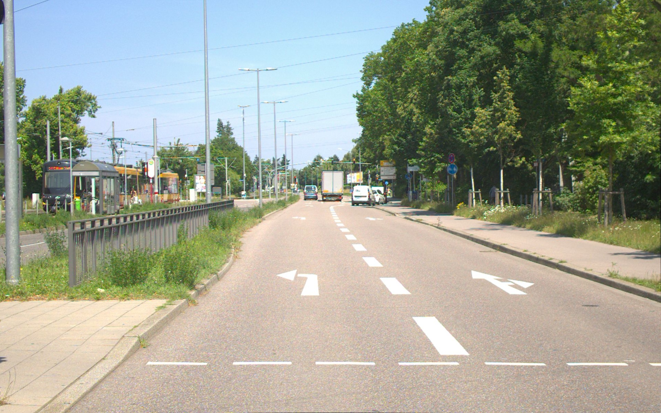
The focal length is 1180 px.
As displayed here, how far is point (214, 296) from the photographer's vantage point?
635 inches

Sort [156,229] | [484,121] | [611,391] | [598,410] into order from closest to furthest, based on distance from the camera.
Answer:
[598,410] < [611,391] < [156,229] < [484,121]

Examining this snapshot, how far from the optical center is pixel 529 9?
58.8 meters

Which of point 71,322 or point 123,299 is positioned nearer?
point 71,322

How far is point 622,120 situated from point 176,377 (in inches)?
919

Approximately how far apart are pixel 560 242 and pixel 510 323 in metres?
16.4

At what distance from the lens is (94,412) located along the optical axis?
7.83 meters

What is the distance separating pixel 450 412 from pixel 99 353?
3681mm

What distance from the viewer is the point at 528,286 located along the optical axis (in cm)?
1814

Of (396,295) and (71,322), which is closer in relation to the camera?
(71,322)

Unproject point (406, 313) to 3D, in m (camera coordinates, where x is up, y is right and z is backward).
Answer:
(-1.31, 0.93, -13.96)

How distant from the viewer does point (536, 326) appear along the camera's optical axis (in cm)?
1270

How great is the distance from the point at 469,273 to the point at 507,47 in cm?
3942

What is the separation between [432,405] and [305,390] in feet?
3.42

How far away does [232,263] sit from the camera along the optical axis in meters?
21.0

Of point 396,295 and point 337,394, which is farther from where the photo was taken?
point 396,295

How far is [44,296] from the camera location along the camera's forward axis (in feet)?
48.5

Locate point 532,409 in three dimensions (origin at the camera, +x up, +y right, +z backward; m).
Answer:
(-1.39, 1.38, -7.95)

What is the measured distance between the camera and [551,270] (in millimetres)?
21379

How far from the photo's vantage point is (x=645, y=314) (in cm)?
1409

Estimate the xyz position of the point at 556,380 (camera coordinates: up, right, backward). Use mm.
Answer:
(-1401, 1806, -9315)

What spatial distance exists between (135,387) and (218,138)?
33094 millimetres

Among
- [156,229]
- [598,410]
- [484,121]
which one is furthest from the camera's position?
[484,121]
